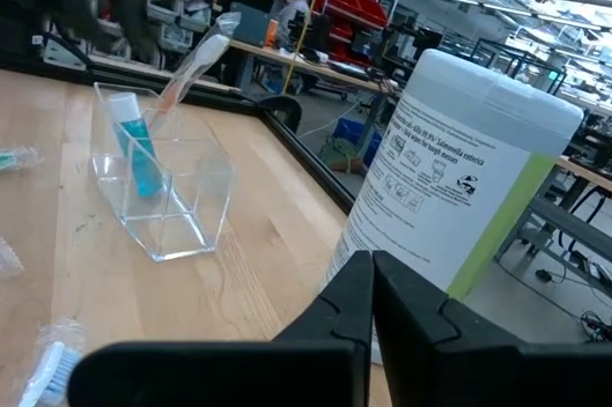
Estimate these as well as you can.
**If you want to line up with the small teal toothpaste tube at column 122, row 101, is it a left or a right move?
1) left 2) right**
1)

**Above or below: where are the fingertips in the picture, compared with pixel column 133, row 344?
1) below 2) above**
2)

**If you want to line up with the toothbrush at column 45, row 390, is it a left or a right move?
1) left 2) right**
1)

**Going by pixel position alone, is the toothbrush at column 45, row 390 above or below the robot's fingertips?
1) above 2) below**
2)

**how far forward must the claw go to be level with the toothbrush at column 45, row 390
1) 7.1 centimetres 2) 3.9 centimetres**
2)

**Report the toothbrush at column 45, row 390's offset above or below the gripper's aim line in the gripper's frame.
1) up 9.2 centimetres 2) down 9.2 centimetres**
2)

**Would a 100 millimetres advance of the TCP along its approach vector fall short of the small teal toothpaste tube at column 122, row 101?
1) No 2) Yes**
2)

